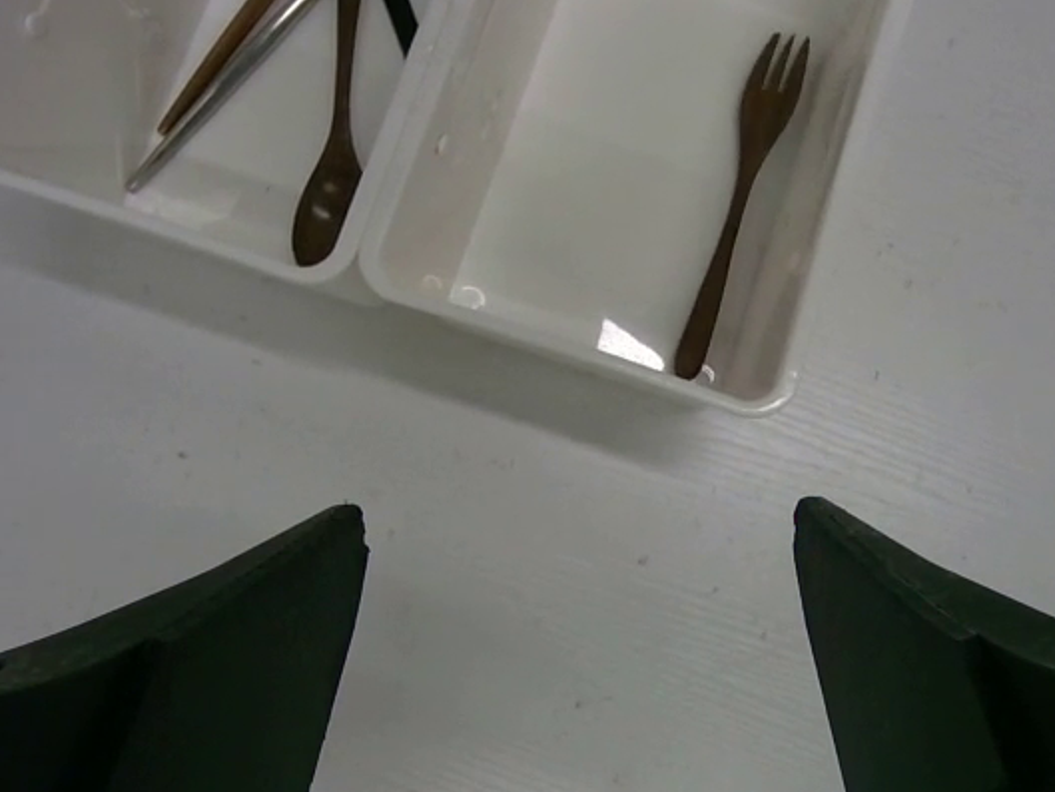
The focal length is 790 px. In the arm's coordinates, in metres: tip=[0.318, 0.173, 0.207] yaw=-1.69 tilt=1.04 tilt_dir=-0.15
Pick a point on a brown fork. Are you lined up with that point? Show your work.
Brown fork: pixel (772, 90)
Spot straight below the gripper: (574, 535)
Offset right in the image ≈ 0.088 m
Offset up in the image ≈ 0.192 m
Image right, in the arm's axes = (cos(yaw), sin(yaw)) = (cos(-1.69), sin(-1.69)) = (-0.119, -0.993)
Image up, in the arm's axes = (-sin(yaw), cos(yaw)) = (0.993, -0.119)
Move = offset right × image right + offset up × image up = 0.088 × (-0.119, -0.993) + 0.192 × (0.993, -0.119) = (0.180, -0.110) m
Goal = tip + move = (0.318, 0.173) + (0.180, -0.110) = (0.498, 0.063) m
Length of the move = √(0.180² + (-0.110)²) = 0.211 m
Lined up (within 0.02 m)? 0.211 ≥ 0.02, so no
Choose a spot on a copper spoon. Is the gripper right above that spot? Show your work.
Copper spoon: pixel (334, 182)
Spot straight below the gripper: (574, 535)
Offset right in the image ≈ -0.099 m
Offset up in the image ≈ 0.143 m
Image right, in the arm's axes = (cos(yaw), sin(yaw)) = (cos(-1.69), sin(-1.69)) = (-0.119, -0.993)
Image up, in the arm's axes = (-sin(yaw), cos(yaw)) = (0.993, -0.119)
Move = offset right × image right + offset up × image up = -0.099 × (-0.119, -0.993) + 0.143 × (0.993, -0.119) = (0.154, 0.081) m
Goal = tip + move = (0.318, 0.173) + (0.154, 0.081) = (0.472, 0.254) m
Length of the move = √(0.154² + 0.081²) = 0.174 m
Lined up (within 0.02 m)? 0.174 ≥ 0.02, so no
